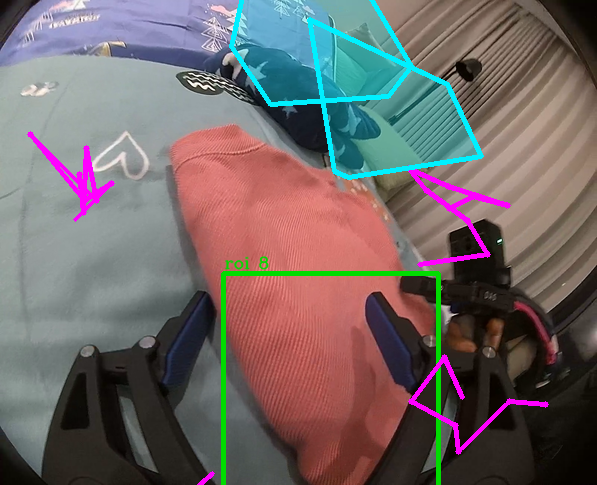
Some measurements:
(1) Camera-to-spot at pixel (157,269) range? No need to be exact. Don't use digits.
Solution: nine centimetres
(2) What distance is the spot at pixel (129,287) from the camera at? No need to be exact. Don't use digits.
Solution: eight centimetres
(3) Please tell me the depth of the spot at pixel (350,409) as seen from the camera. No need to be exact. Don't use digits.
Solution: nine centimetres
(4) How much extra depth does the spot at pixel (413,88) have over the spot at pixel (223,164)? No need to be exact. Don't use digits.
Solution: ninety-one centimetres
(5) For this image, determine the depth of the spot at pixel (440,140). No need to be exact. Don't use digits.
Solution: ninety-eight centimetres
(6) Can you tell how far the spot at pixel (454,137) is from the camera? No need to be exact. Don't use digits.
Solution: ninety-two centimetres
